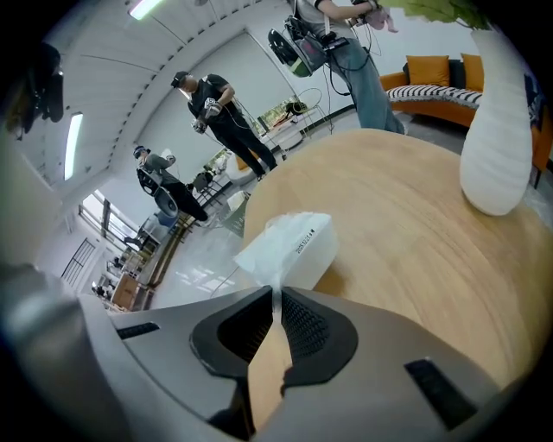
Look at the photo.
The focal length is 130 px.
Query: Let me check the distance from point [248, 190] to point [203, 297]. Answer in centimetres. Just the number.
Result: 158.2
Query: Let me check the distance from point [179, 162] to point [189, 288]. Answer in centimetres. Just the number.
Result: 286.0
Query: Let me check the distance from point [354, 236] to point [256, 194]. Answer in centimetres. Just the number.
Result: 35.5
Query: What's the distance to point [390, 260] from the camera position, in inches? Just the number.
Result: 4.7
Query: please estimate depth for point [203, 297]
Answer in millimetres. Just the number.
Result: 1001
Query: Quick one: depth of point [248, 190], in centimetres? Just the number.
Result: 200.8
